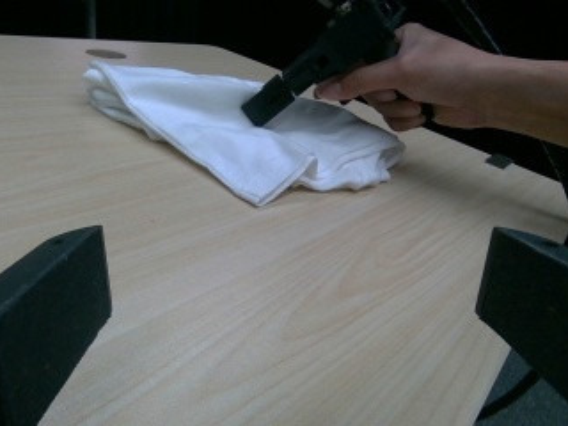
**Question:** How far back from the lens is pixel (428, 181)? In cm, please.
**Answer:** 34.0

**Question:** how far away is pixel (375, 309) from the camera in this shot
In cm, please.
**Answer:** 18.1

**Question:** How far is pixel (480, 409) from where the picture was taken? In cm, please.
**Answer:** 14.8

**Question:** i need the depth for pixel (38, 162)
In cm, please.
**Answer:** 22.3

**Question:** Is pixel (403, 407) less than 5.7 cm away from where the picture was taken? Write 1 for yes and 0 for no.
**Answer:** 0

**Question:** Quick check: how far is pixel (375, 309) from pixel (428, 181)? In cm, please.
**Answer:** 19.2

